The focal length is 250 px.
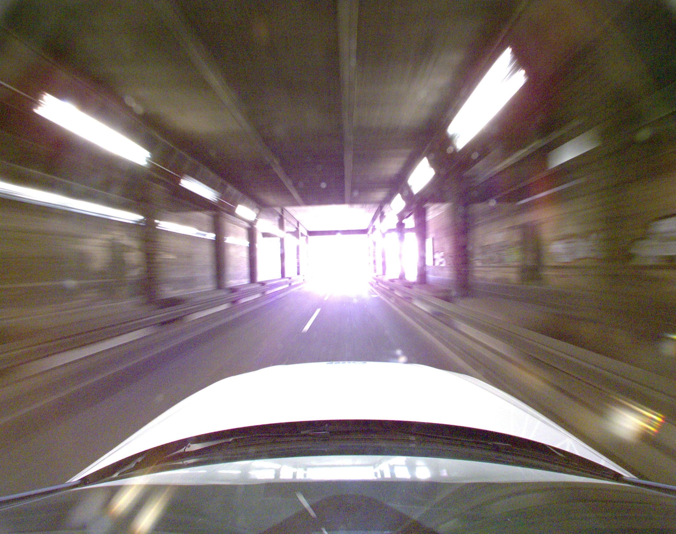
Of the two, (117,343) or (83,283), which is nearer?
(117,343)

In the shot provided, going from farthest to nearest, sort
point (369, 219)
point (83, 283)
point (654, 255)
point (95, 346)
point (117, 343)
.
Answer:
point (369, 219)
point (83, 283)
point (654, 255)
point (117, 343)
point (95, 346)

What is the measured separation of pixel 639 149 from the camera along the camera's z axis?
2607 mm

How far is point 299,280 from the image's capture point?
76.3ft

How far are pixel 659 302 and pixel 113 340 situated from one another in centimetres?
1317

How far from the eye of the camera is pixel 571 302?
25.6 feet

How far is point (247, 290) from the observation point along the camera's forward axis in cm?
1088

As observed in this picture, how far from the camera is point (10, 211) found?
324 inches

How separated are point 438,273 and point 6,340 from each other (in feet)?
82.6

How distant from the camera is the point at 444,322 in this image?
6.00 meters

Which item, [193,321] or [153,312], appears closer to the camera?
[153,312]

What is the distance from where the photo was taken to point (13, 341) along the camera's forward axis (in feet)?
11.6

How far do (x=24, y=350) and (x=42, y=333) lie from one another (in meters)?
0.28

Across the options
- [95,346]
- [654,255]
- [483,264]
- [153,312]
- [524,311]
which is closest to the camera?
[524,311]

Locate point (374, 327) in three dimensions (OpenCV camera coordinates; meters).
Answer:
(0.80, 1.55, 6.41)

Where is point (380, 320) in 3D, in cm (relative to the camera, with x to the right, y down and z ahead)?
(106, 156, 719)

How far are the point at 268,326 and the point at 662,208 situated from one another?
11.5 metres

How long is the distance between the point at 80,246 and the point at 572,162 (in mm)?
15378

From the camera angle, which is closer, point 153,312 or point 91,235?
point 153,312

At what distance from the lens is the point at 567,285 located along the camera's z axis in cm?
1016

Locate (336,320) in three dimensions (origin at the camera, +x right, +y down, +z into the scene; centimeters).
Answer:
(-18, 158, 739)

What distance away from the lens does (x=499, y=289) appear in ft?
38.7

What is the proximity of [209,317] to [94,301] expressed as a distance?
7.37 m
